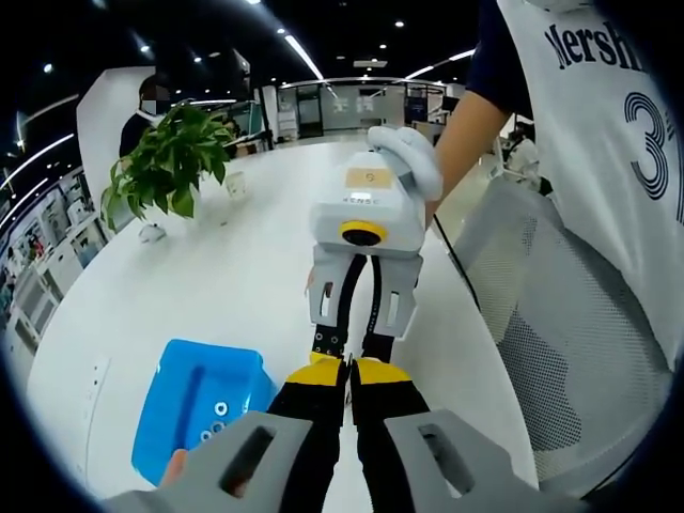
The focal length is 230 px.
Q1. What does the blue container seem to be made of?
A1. It seems to be made of plastic.

Q2. what is distance of point column 478, row 186 to the camera
Answer in centimeters.
A2. around 263.5 cm

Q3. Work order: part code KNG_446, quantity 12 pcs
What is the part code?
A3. KNG_446

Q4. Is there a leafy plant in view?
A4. Yes, there is a leafy green plant on the left.

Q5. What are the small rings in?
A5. The small rings are in a blue tray on the white table.

